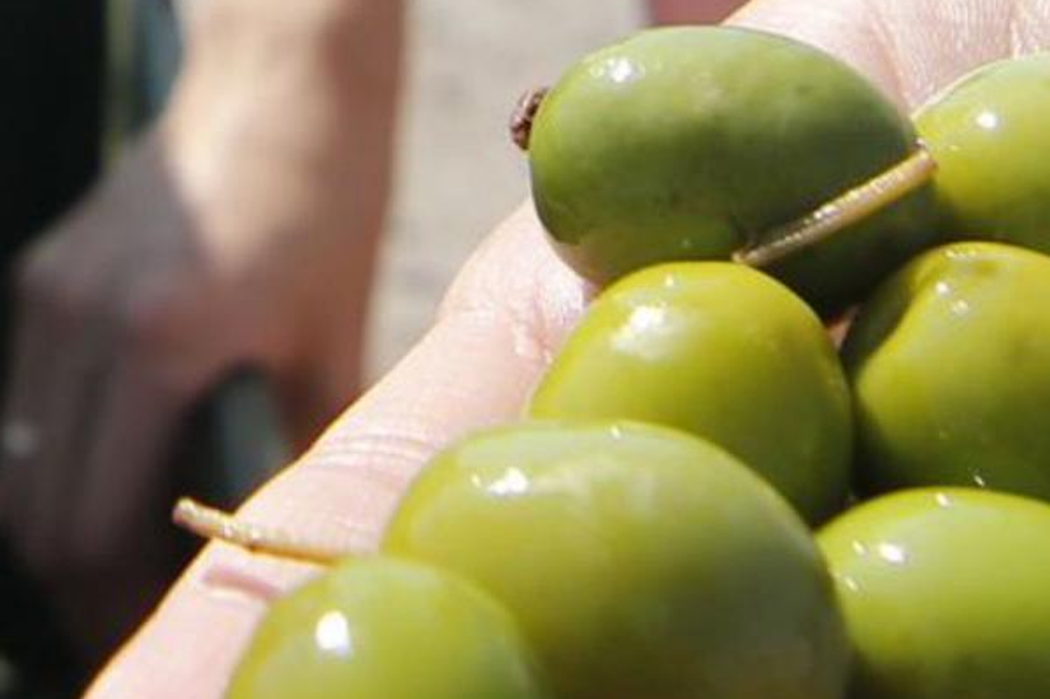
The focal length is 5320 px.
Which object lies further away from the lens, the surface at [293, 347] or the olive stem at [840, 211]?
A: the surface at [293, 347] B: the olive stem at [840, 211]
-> A
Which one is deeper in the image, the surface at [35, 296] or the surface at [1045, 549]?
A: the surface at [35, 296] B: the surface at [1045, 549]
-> A
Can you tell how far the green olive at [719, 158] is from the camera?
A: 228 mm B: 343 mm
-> B
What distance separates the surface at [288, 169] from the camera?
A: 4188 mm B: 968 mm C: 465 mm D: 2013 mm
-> C
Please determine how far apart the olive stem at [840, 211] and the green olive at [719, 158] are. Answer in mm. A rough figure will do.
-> 9 mm.
